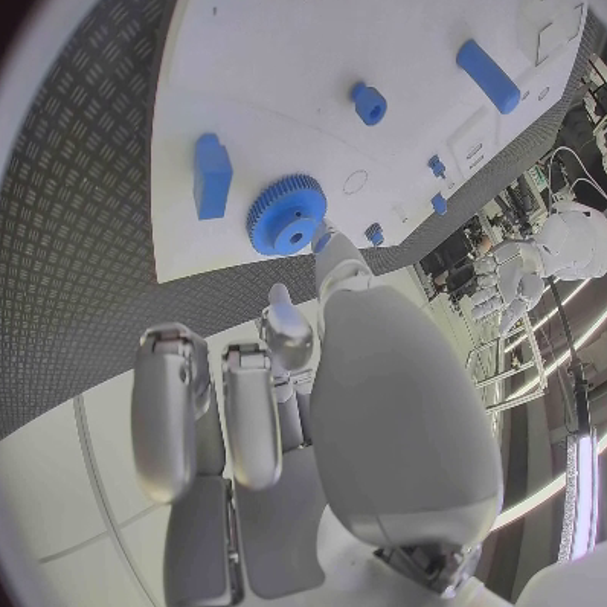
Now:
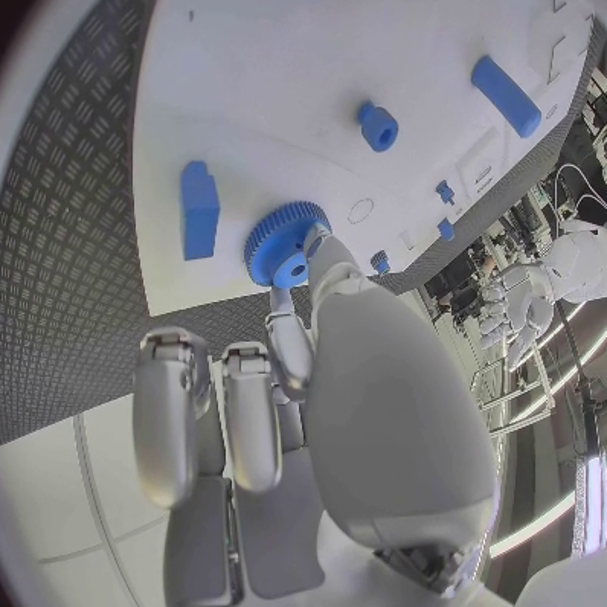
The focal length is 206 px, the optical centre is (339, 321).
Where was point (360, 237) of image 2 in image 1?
[355, 208]
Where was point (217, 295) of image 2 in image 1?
[220, 262]
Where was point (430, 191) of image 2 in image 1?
[422, 165]
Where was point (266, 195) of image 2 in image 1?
[268, 166]
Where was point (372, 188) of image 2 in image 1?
[366, 160]
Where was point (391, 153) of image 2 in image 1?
[381, 127]
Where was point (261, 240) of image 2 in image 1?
[264, 209]
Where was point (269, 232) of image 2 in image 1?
[271, 201]
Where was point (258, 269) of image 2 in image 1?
[260, 237]
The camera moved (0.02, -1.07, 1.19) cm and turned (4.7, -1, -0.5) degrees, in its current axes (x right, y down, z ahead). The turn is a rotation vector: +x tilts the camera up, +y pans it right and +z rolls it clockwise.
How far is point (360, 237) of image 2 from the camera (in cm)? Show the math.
In image 1: (355, 208)
Lens distortion: too large to triangulate
Estimated depth: about 19.0 cm
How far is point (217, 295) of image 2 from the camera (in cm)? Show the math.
In image 1: (220, 262)
Lens distortion: too large to triangulate
Estimated depth: about 14.1 cm
